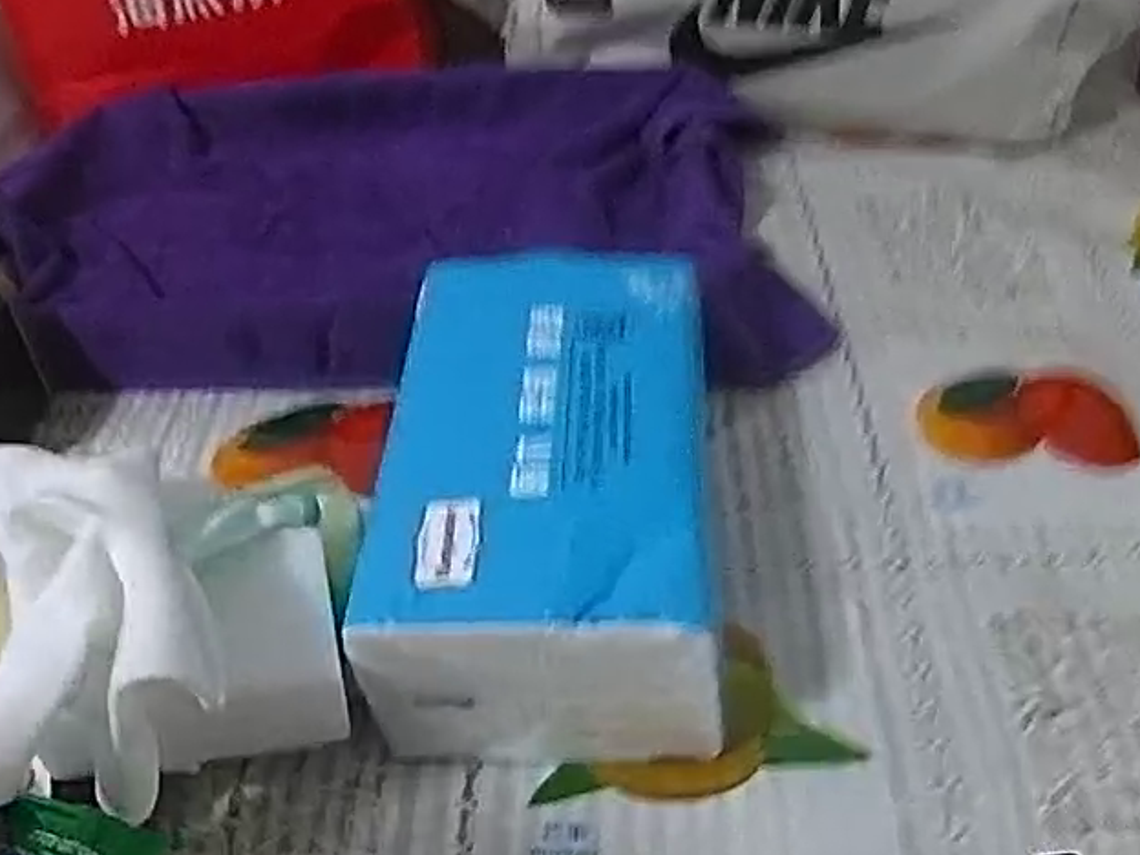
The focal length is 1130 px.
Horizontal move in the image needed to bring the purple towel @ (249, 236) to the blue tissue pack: right.
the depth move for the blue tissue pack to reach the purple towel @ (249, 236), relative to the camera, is farther
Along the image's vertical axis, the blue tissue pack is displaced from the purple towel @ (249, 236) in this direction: down.
